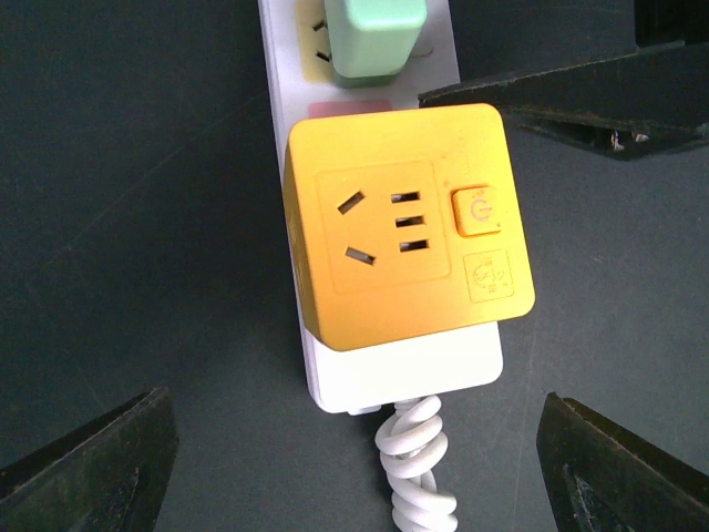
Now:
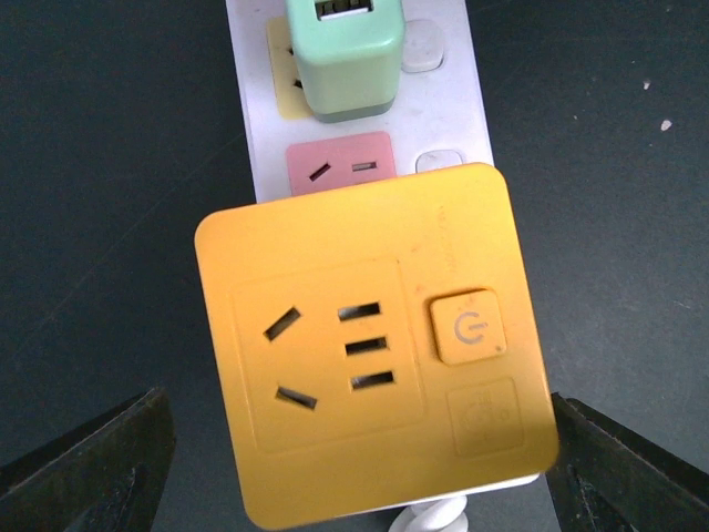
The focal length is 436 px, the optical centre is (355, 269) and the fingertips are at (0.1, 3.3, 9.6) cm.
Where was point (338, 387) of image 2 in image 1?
[390, 249]
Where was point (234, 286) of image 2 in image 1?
[318, 173]
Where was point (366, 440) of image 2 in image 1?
[409, 288]
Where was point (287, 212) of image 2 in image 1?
[358, 124]
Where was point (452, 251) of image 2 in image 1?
[468, 159]
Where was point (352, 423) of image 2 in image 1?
[400, 275]
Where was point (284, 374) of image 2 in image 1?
[352, 237]
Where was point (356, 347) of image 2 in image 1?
[403, 222]
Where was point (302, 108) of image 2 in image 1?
[323, 74]
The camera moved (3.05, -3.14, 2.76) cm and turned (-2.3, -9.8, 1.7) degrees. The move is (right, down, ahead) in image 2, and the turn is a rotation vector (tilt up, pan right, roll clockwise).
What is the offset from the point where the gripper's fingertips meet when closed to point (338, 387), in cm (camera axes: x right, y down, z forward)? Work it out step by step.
Same point in image 1: (390, 249)
Lens distortion: small
With the camera's turn undone = (390, 249) rotated by (2.3, 9.8, -1.7) degrees = (466, 228)
Shift in y = 228 − 387 = -159 px
Pixels from centre = 228 − 269 = -41 px
Depth = (focal length × move down − pixels from centre × move ahead) / shift = (436 × (-3.14) − (-41) × 2.76) / (-159) = (-1369.04 − (-113.16)) / (-159) = -1255.88 / (-159) = 7.9 cm
Right of the camera = (x − centre x) × depth / focal length = (338 − 355) × 7.9 / 436 = -0.3 cm
Down from the camera = (y − centre y) × depth / focal length = (387 − 269) × 7.9 / 436 = 2.1 cm
From the fingertips = (right, down, depth) − fingertips = (-0.3, 2.1, 7.9) − (0.1, 3.3, 9.6) = (-0.4, -1.2, -1.7) cm
Would the fingertips close on that exact spot? maybe
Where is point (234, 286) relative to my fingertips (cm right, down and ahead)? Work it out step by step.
Same point in image 1: (318, 173)
Lens distortion: small
With the camera's turn undone = (318, 173) rotated by (2.3, 9.8, -1.7) degrees = (390, 155)
Shift in x = 390 − 234 = 156 px
Pixels from centre = 390 − 355 = 35 px
Depth = (focal length × move right − pixels from centre × move ahead) / shift = (436 × 3.05 − 35 × 2.76) / 156 = (1329.8 − 96.6) / 156 = 1233.2 / 156 = 7.9 cm
Right of the camera = (x − centre x) × depth / focal length = (234 − 355) × 7.9 / 436 = -2.2 cm
Down from the camera = (y − centre y) × depth / focal length = (286 − 269) × 7.9 / 436 = 0.3 cm
From the fingertips = (right, down, depth) − fingertips = (-2.2, 0.3, 7.9) − (0.1, 3.3, 9.6) = (-2.3, -3.0, -1.7) cm
Would the fingertips close on that exact spot? no
